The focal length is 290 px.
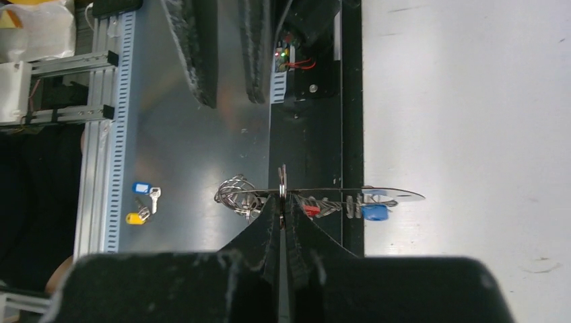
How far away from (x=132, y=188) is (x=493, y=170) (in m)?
0.65

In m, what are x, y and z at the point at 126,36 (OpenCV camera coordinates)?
(-0.364, -0.293, 0.659)

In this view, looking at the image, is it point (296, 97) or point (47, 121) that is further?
point (47, 121)

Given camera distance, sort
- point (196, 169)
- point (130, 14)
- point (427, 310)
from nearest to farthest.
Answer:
point (427, 310), point (196, 169), point (130, 14)

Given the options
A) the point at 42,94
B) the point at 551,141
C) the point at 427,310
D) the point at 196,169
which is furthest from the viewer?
the point at 42,94

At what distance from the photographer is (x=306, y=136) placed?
50.5 cm

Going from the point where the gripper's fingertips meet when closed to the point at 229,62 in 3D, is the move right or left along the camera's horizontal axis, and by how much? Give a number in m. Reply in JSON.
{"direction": "left", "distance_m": 0.110}

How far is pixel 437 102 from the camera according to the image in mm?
447

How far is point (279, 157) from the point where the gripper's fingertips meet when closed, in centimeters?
36.7

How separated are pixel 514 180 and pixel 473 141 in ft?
0.25

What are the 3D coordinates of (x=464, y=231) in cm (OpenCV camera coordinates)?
(26.0, 9.8, 41.9)

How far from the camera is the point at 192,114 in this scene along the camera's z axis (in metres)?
0.58

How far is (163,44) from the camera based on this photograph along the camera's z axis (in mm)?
624

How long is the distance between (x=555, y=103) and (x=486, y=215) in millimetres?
181

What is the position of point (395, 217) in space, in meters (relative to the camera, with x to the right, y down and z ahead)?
(0.170, 0.083, 0.450)

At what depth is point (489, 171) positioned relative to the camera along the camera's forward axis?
0.42m

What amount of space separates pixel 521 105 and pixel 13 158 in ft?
3.72

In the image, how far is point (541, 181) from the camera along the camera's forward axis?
397 millimetres

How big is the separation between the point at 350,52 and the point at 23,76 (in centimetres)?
76.7

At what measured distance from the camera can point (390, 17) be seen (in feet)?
1.58

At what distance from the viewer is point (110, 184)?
631 millimetres

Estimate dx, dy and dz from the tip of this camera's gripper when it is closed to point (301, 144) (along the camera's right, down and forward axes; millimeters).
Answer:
(28, -52, 356)

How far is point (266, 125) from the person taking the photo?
0.53m

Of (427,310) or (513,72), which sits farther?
(513,72)

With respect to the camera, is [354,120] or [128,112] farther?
[128,112]

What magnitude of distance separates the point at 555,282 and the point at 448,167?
19.6 centimetres

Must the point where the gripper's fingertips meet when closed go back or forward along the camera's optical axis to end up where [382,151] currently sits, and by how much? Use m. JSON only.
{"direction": "forward", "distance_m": 0.317}
